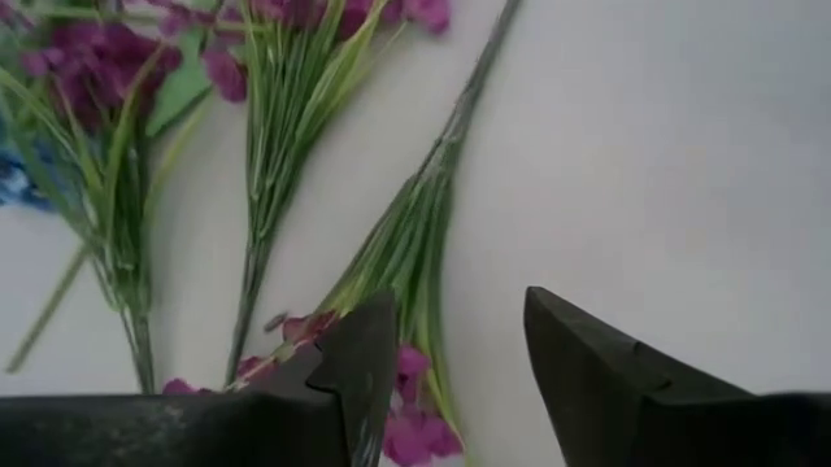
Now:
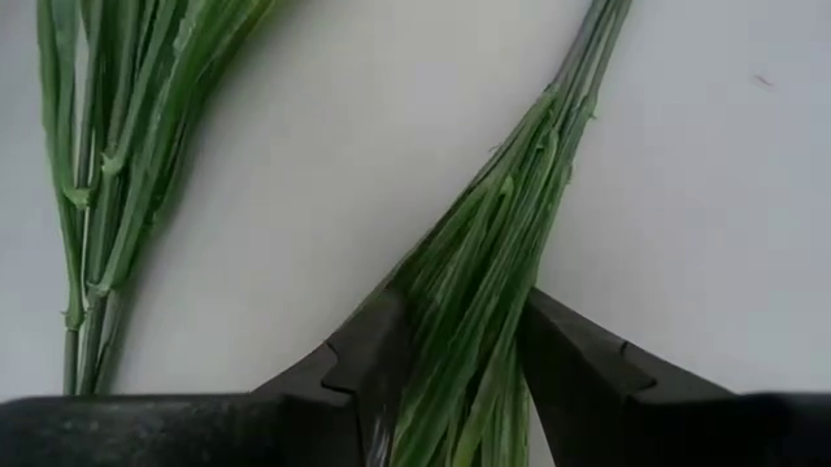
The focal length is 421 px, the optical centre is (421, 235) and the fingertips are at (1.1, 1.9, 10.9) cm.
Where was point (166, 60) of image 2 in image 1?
[292, 140]
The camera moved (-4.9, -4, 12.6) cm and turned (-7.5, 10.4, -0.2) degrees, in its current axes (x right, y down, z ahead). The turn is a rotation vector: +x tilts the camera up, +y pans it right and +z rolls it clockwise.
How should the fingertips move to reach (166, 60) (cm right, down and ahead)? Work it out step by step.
In image 1: (292, 140)
Lens distortion: too large to triangulate
Depth ≈ 9.6 cm
Right of the camera = (x − centre x) × depth ÷ focal length = (166 − 421) × 9.6 ÷ 421 = -5.8 cm
Down from the camera = (y − centre y) × depth ÷ focal length = (60 − 235) × 9.6 ÷ 421 = -4.0 cm
Offset = (right, down, depth) − fingertips = (-5.8, -4.0, 9.6) − (1.1, 1.9, 10.9) = (-6.9, -5.9, -1.3) cm
Would closing now pinch that exact spot? no
